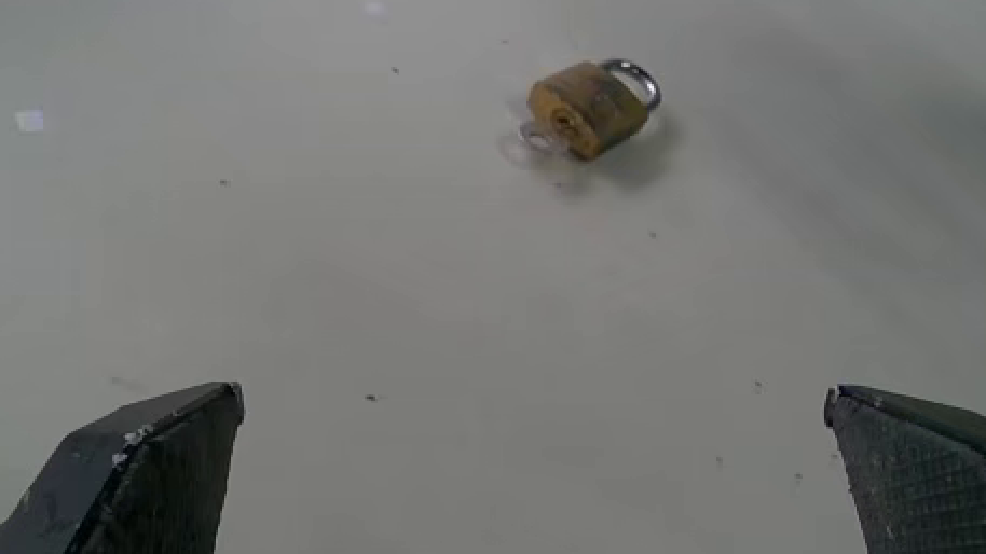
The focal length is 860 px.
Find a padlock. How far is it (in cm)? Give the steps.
Pixel: (592, 104)
Edge pixels: (567, 69), (612, 148)
Size in the image = √((612 − 567)² + (148 − 69)²) = 91 px
True size ≈ 2.4 cm
Distance from the camera = focal length × true size ÷ size in the image = 860 × 2.4 ÷ 91 = 22.7 cm
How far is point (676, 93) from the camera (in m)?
0.24
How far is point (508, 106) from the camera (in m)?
0.22
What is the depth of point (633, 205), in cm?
21.1
